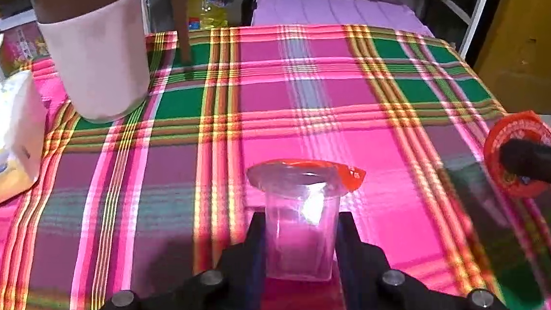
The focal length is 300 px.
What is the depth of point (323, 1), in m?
0.890
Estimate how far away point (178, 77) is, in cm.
24.7
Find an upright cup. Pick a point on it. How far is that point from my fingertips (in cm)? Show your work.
Where the fingertips would meet: pixel (303, 221), depth ≈ 13.1 cm
Upright cup: pixel (303, 231), depth ≈ 11.2 cm
Ahead = object depth − fingertip depth = 11.2 − 13.1 = -1.9 cm
Right of the fingertips ≈ 0.0 cm
Down from the fingertips ≈ -0.1 cm
Distance = √(ahead² + right² + down²) = √((-1.9)² + 0.0² + (-0.1)²) = 1.9 cm
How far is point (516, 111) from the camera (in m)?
1.144
